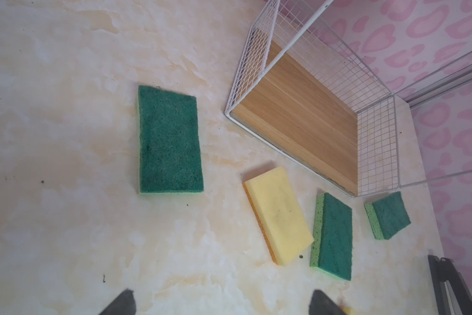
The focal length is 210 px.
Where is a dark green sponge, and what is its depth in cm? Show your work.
Location: (332, 228)
Edge pixels: (330, 275), (334, 197)
Size in pixels = sqrt((334 - 330)^2 + (275 - 197)^2) = 78 px
Actual size: about 11.7 cm
Distance = focal length * actual size / size in pixels = 210 * 11.7 / 78 = 31.5 cm
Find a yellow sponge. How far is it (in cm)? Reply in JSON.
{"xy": [270, 192], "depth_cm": 28.6}
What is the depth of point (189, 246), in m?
0.238
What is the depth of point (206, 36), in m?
0.324
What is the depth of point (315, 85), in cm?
41.5
